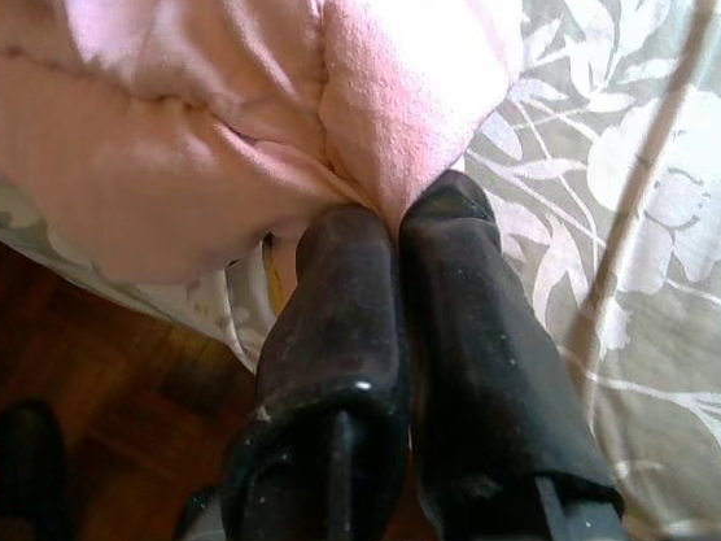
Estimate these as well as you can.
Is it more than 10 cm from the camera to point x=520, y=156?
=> Yes
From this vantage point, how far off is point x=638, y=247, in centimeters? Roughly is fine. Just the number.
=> 26
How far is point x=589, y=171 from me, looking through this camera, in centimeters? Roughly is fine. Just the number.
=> 26
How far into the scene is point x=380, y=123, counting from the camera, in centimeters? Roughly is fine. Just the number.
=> 8
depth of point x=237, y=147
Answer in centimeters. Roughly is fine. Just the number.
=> 9
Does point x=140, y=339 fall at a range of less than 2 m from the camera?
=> Yes
